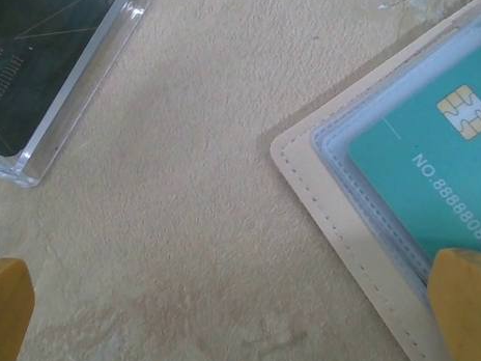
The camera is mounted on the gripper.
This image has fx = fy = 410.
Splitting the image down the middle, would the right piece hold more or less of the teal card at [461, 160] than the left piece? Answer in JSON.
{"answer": "more"}
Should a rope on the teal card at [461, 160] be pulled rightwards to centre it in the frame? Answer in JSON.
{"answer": "no"}
